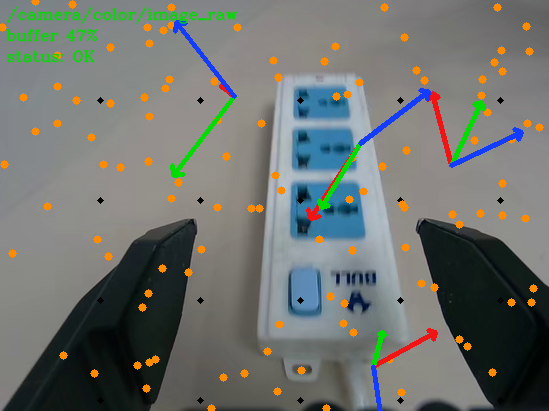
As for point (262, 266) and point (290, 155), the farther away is point (290, 155).
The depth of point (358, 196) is 0.153 meters.
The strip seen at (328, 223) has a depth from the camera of 0.145 meters.
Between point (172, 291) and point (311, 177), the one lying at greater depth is point (311, 177).
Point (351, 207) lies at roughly 0.151 meters from the camera.
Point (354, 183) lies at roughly 0.158 meters from the camera.
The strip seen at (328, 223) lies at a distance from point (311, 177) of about 0.028 meters.
